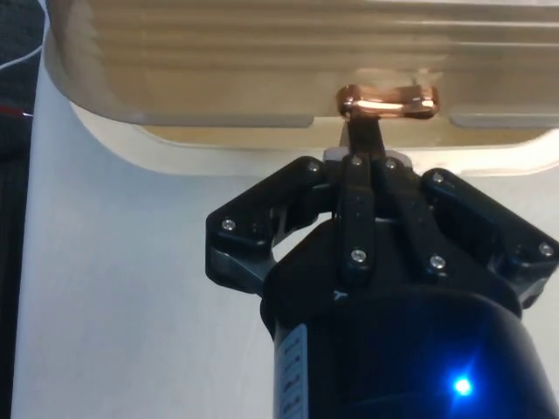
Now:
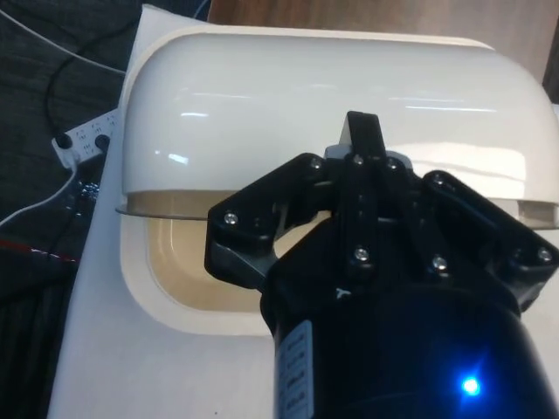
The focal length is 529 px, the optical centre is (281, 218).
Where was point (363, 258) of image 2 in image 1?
moved
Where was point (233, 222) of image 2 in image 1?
moved
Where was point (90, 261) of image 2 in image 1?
[47, 96]
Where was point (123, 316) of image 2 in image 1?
[96, 165]
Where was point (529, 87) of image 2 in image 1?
out of view
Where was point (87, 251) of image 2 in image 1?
[42, 83]
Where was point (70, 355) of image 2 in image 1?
[37, 213]
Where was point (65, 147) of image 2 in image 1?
out of view
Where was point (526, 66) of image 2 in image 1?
out of view
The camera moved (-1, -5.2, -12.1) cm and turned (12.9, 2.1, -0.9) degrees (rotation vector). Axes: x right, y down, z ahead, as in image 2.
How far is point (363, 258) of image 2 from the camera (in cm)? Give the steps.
Same point in image 1: it moved, so can't triangulate
Estimated depth ~ 13.4 cm
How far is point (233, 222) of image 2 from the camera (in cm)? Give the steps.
Same point in image 1: it moved, so can't triangulate
Estimated depth ~ 15.7 cm
